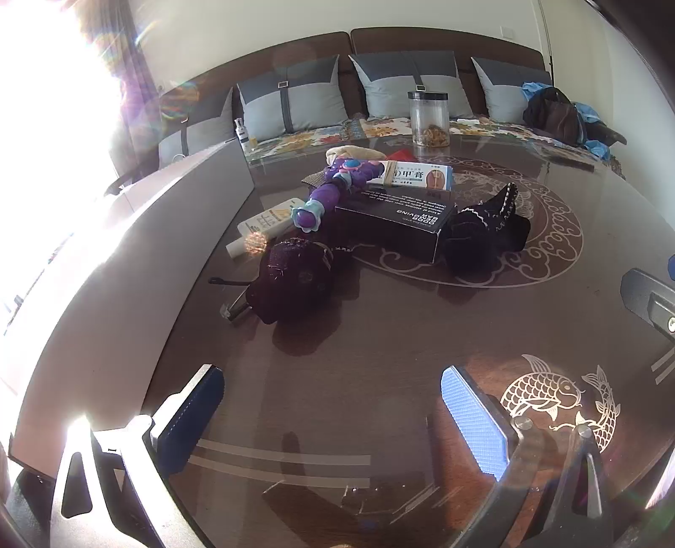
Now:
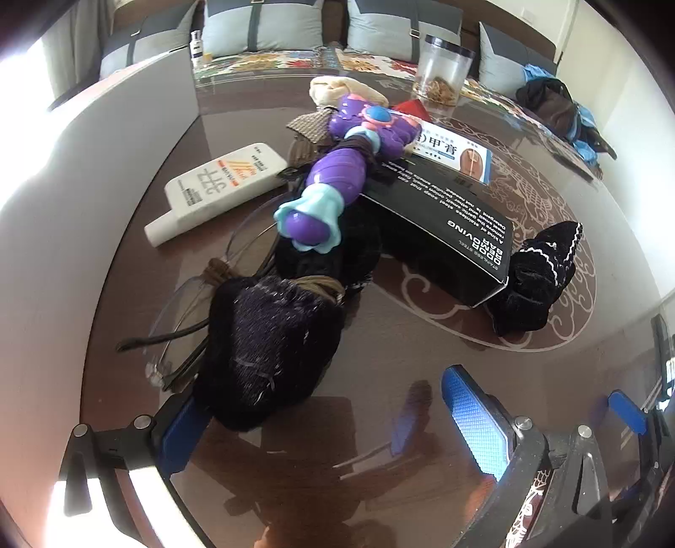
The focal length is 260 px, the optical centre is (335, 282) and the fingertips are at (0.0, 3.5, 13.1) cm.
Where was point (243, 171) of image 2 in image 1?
[284, 214]
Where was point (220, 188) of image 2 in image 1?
[271, 224]
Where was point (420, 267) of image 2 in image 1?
[390, 246]
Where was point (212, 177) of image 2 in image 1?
[266, 219]
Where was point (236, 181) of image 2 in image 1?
[280, 219]
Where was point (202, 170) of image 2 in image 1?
[259, 216]
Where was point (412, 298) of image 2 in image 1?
[386, 264]
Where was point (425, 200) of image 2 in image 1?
[387, 205]
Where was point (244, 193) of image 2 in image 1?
[285, 224]
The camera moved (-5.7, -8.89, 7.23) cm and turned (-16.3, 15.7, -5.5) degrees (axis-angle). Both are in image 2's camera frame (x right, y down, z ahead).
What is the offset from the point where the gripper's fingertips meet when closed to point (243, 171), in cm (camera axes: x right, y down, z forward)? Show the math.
Match in image 1: (284, 214)
Lens distortion: too large to triangulate
Depth ≈ 16.5 cm
Right of the camera ≈ -6.6 cm
Down from the camera ≈ -7.9 cm
Offset = (right, down, depth) − fingertips = (-6.6, -7.9, 16.5) − (0.0, 3.5, 13.1) = (-6.6, -11.4, 3.4) cm
Between the fingers? no
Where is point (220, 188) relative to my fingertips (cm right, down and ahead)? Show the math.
Match in image 1: (271, 224)
Lens distortion: too large to triangulate
Depth ≈ 15.5 cm
Right of the camera ≈ -7.8 cm
Down from the camera ≈ -6.4 cm
Offset = (right, down, depth) − fingertips = (-7.8, -6.4, 15.5) − (0.0, 3.5, 13.1) = (-7.8, -9.9, 2.4) cm
Between the fingers? no
